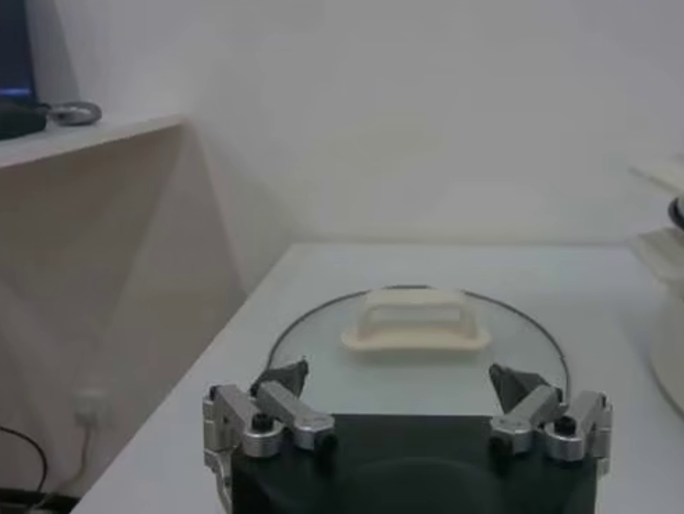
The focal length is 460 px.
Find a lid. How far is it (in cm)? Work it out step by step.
Pixel: (413, 380)
Endpoints: (274, 353), (560, 353)
Size in the image = 560 - 274 = 286 px
Real size ~ 28.3 cm
Depth = focal length * real size / size in the image = 460 * 28.3 / 286 = 45.5 cm
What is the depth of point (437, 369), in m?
0.431
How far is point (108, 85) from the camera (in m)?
0.702
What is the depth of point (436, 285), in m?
0.584
